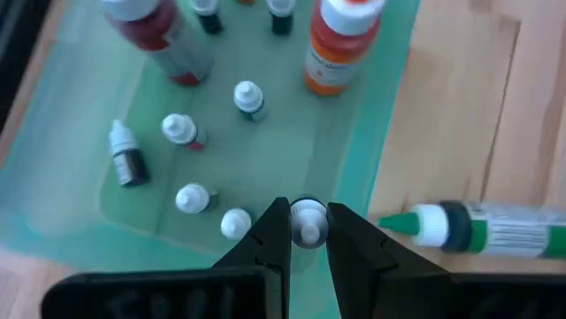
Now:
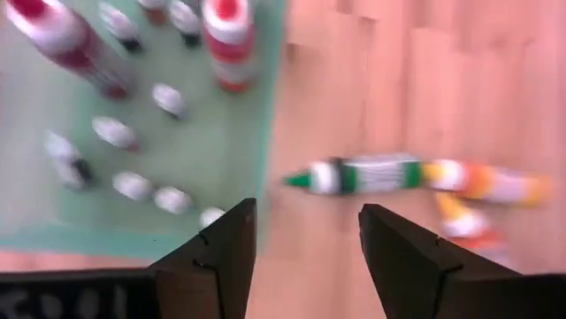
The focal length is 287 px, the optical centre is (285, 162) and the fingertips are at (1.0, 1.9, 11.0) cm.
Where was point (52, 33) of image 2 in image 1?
[135, 10]
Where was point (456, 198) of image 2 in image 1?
out of view
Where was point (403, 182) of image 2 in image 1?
[544, 251]
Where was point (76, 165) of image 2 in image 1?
[132, 161]
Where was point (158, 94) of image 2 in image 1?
[235, 88]
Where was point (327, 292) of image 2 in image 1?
out of view
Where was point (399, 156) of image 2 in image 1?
[543, 213]
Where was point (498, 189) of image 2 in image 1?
out of view
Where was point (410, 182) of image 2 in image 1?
[552, 252]
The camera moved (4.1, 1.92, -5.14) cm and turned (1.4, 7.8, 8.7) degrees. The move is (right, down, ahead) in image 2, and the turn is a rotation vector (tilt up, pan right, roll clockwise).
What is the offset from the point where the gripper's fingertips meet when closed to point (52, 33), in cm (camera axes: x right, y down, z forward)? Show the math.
Same point in image 1: (135, 10)
Lens distortion: small
Without the rotation = (135, 10) rotated by (-1.4, -7.8, -8.7) degrees = (60, 35)
Shift in x = 60 - 52 = 8 px, too small to triangulate
Estimated depth ≈ 16.7 cm
Right of the camera ≈ -13.7 cm
Down from the camera ≈ -7.6 cm
From the fingertips = (right, down, depth) - fingertips = (-13.7, -7.6, 16.7) - (1.0, 1.9, 11.0) = (-14.7, -9.5, 5.7) cm
Between the fingers? no
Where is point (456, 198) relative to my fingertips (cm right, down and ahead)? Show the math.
Same point in image 1: out of view, so can't triangulate
Estimated depth ≈ 26.5 cm
Right of the camera ≈ 16.0 cm
Down from the camera ≈ 3.3 cm
From the fingertips = (right, down, depth) - fingertips = (16.0, 3.3, 26.5) - (1.0, 1.9, 11.0) = (15.0, 1.4, 15.5) cm
Between the fingers? no
